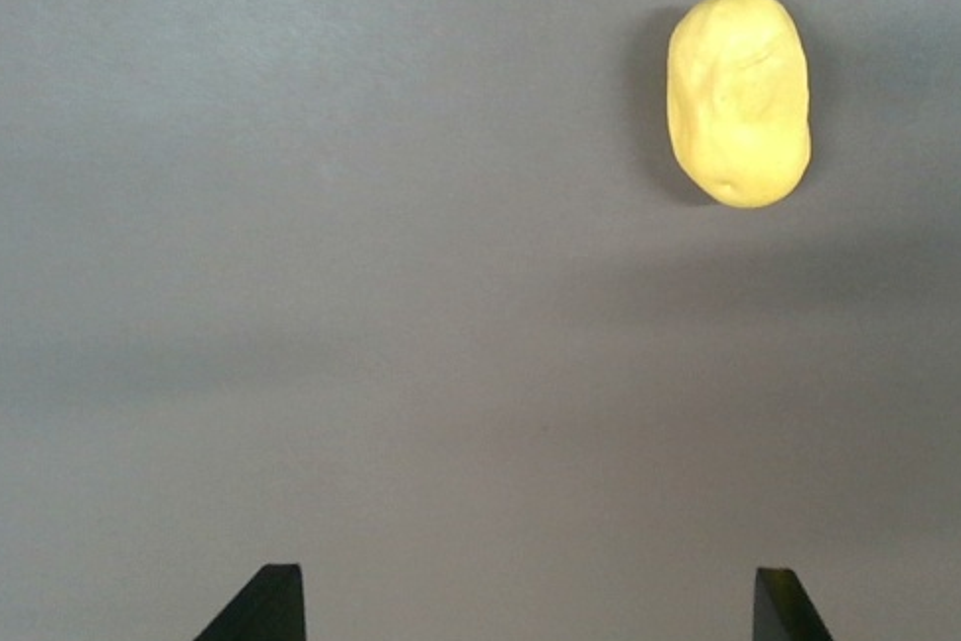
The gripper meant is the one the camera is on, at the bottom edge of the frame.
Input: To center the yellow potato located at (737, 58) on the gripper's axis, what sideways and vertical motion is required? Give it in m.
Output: The alignment correction needed for the yellow potato located at (737, 58) in the tool frame is 0.071 m right and 0.154 m up.
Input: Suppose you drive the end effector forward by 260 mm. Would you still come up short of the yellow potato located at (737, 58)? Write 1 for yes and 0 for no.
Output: 0
